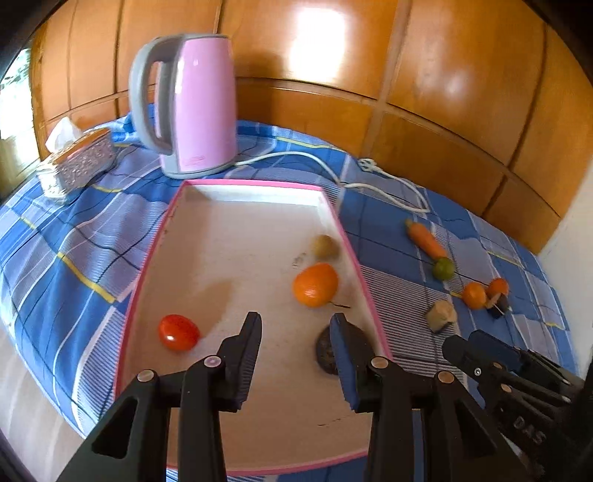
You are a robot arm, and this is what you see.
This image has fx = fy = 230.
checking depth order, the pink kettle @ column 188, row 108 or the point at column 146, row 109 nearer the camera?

the point at column 146, row 109

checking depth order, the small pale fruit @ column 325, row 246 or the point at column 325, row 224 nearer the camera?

the small pale fruit @ column 325, row 246

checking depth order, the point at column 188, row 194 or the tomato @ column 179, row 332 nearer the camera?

the tomato @ column 179, row 332

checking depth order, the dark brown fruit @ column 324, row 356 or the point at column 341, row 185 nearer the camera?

the dark brown fruit @ column 324, row 356

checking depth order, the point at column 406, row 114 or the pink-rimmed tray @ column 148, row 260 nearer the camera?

the pink-rimmed tray @ column 148, row 260

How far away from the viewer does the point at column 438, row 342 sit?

0.194 m

